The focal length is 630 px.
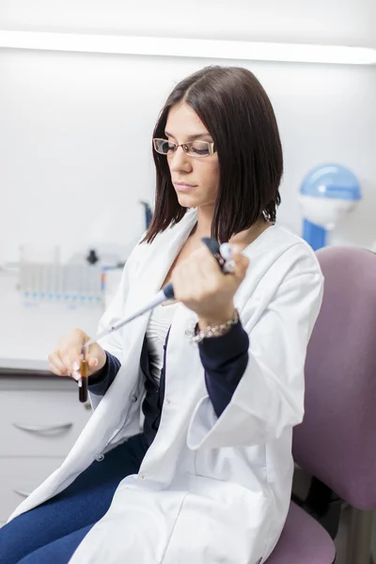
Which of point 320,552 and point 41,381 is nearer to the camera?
point 320,552

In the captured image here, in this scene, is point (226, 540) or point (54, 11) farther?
point (54, 11)

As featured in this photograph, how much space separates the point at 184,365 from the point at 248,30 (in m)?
1.25

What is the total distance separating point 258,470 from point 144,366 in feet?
1.01

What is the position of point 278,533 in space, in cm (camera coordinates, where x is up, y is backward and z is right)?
(-43, -107, 15)

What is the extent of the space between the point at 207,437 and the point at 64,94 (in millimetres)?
1410

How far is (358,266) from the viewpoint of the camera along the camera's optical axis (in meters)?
1.18

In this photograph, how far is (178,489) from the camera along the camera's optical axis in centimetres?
106

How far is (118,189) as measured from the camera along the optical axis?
6.65ft

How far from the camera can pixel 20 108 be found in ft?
6.52

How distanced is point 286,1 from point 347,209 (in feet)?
2.16

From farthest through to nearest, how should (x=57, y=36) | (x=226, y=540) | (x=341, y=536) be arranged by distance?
1. (x=57, y=36)
2. (x=341, y=536)
3. (x=226, y=540)

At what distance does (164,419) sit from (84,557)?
0.85 ft

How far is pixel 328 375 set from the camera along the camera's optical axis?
1.19m

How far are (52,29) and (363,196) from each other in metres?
1.10

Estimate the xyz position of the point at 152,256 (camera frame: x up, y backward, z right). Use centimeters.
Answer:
(5, -130, -7)

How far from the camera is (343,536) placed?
4.61ft

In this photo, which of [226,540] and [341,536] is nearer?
[226,540]

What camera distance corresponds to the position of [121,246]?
2.06 meters

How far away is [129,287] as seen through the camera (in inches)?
52.6

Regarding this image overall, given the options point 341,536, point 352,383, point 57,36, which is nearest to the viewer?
point 352,383

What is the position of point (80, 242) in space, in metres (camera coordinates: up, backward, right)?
(0.13, -2.06, -0.35)

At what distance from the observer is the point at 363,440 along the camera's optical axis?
44.6 inches
